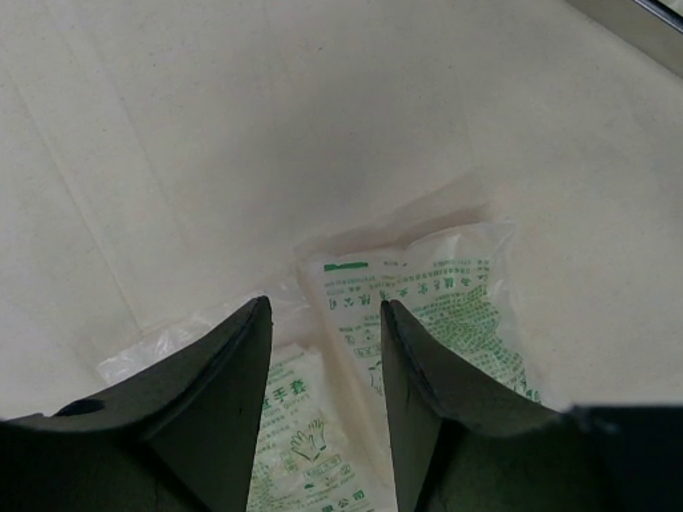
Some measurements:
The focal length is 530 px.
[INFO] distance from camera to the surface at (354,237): 23.0 cm.
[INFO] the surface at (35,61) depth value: 20.4 cm.
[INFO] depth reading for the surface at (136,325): 23.2 cm.
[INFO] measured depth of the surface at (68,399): 23.8 cm.
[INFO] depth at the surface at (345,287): 21.4 cm.
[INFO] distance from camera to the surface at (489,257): 21.3 cm.
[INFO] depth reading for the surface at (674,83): 22.6 cm.
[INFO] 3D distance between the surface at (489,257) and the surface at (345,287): 6.0 cm.
